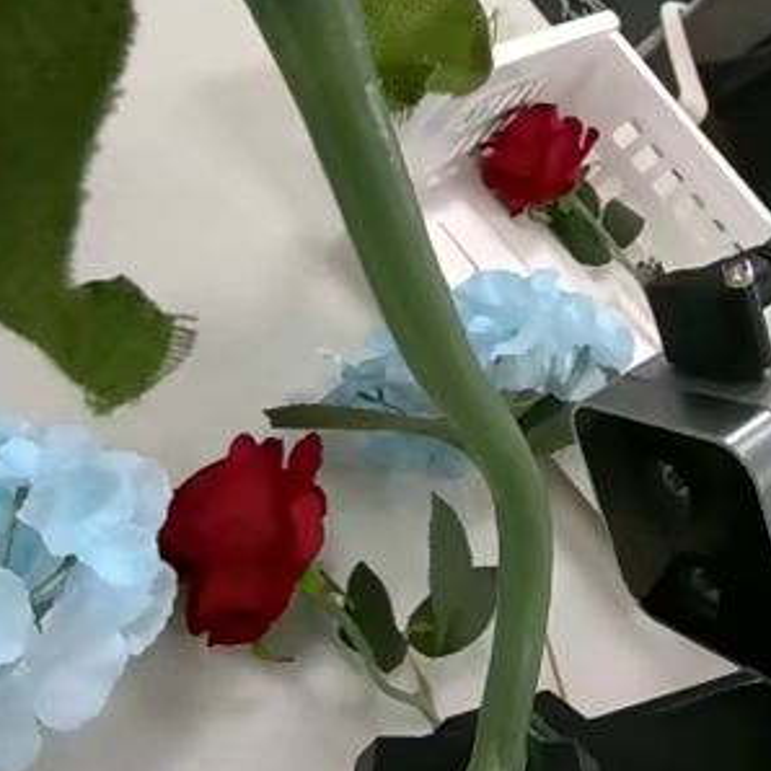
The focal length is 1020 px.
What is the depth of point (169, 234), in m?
0.541
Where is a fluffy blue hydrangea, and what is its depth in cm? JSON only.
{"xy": [521, 332], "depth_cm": 48.7}
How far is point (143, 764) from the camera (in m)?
0.386
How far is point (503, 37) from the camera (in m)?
0.902
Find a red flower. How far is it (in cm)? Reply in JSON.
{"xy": [241, 539], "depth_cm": 40.5}
